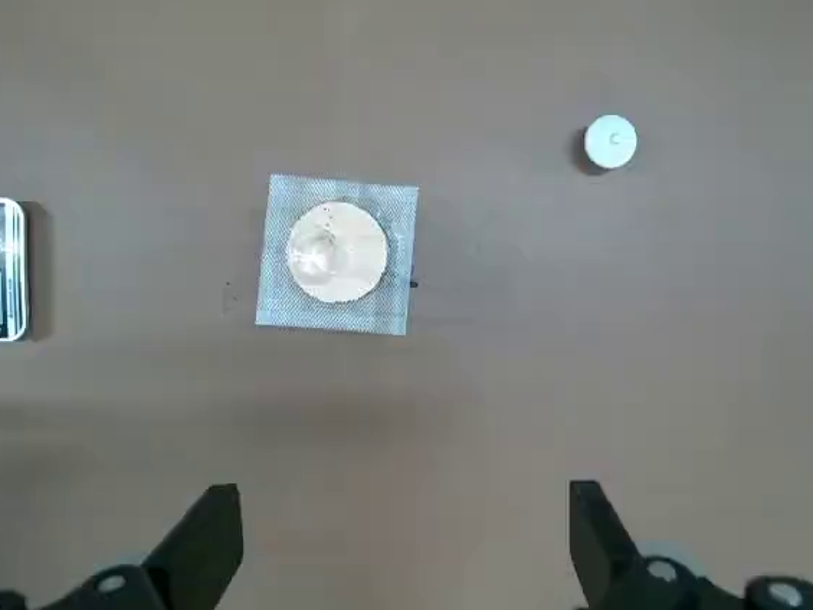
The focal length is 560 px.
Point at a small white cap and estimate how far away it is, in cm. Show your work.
Position in the image: (609, 143)
Edges: (592, 160), (630, 123)
Apparent span = sqrt((630 - 592)^2 + (160 - 123)^2) = 53 px
Physical span ≈ 5.3 cm
Depth = focal length * physical span / apparent span = 560 * 5.3 / 53 = 56.0 cm
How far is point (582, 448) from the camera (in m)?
0.603
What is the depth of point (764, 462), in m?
0.603
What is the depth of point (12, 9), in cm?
58.5
